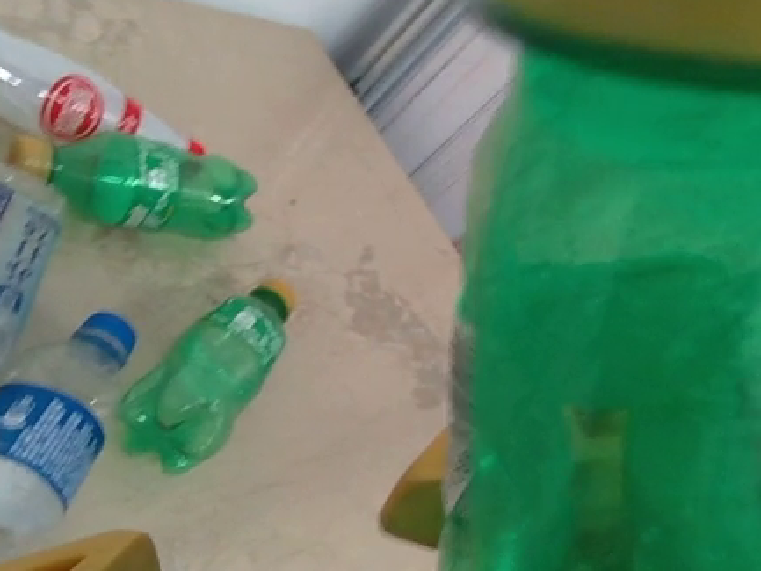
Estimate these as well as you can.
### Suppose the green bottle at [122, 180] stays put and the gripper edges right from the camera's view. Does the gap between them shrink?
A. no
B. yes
A.

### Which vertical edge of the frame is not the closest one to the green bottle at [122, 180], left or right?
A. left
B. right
B.

